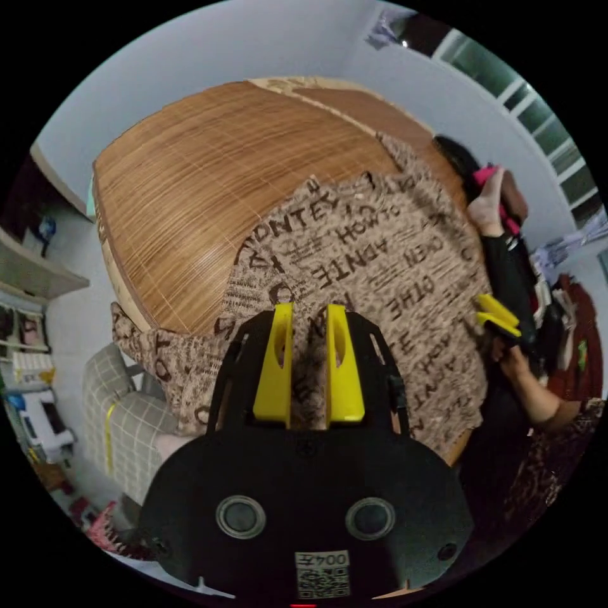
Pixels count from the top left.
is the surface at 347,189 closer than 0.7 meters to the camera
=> yes
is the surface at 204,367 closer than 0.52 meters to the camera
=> yes
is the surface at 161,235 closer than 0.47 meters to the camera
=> yes
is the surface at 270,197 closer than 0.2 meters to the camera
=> no
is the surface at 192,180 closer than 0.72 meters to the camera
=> yes
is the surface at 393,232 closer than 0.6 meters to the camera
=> yes
